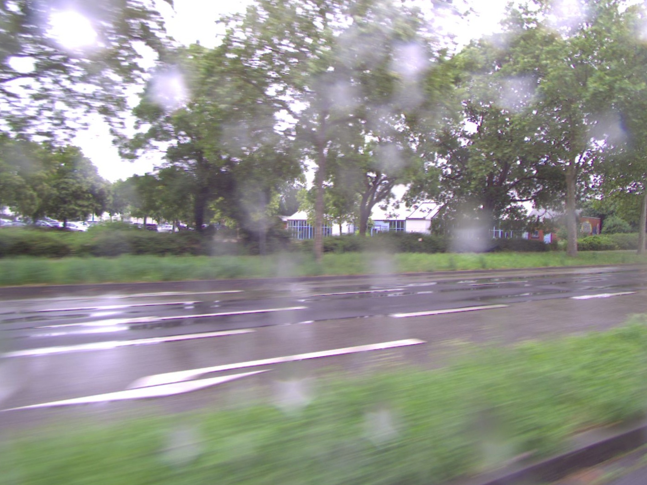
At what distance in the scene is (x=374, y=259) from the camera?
21.0 meters

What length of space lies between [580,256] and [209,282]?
24.2 m

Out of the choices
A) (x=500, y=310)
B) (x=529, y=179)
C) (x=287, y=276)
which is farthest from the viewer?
(x=529, y=179)

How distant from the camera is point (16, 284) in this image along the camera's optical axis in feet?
38.8

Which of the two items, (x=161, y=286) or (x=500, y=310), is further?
(x=161, y=286)

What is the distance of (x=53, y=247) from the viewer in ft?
68.3

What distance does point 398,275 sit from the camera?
57.9 feet

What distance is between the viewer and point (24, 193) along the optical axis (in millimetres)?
39474

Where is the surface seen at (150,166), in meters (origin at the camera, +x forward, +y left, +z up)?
(31.38, 12.04, 5.04)

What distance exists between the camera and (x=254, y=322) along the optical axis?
26.2 feet

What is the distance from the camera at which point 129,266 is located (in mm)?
13389

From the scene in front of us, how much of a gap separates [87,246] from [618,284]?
21922mm

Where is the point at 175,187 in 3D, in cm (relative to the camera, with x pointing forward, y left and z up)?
(2377, 778, 279)

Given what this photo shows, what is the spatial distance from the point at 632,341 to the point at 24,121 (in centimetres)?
1858

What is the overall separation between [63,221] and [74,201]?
400 centimetres

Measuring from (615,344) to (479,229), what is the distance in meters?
38.5

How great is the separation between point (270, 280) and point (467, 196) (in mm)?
25683

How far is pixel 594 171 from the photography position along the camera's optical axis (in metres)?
37.7

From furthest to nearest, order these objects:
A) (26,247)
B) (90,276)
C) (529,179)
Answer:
1. (529,179)
2. (26,247)
3. (90,276)

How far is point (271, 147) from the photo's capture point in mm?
21906

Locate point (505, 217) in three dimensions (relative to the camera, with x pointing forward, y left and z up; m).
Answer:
(46.20, -18.63, 2.45)

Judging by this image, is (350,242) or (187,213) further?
(187,213)

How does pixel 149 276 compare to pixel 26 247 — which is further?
pixel 26 247
